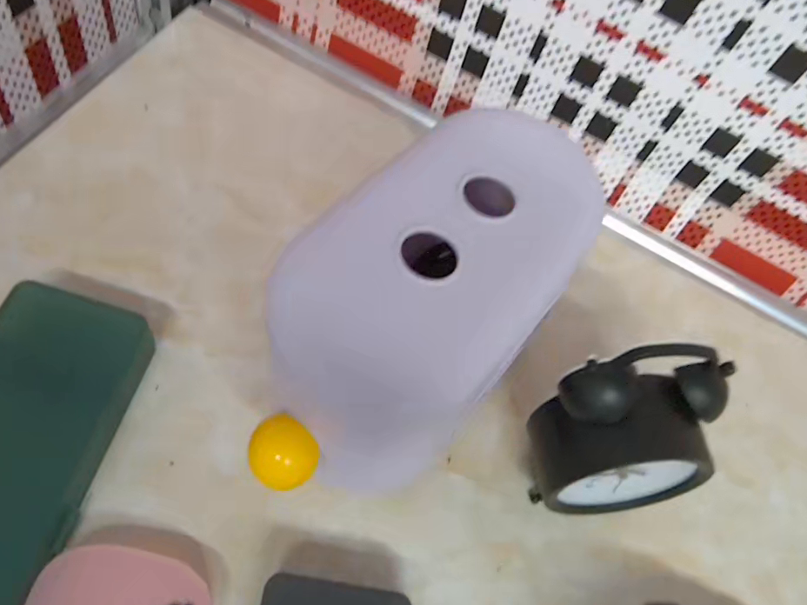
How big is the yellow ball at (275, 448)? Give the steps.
Physical size ≈ 3.0 cm
Edge pixels: (255, 428), (308, 480)
Apparent size = √((308 - 255)² + (480 - 428)²) = 74 px
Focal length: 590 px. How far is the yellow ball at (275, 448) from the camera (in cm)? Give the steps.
Depth = focal length · physical size / apparent size = 590 · 3.0 / 74 = 23.9 cm
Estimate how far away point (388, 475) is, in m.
0.281
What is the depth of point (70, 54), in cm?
44.1
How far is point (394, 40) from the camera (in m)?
0.473
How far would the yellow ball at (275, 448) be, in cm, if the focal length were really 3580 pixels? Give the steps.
Depth = focal length · physical size / apparent size = 3580 · 3.0 / 74 = 145.1 cm
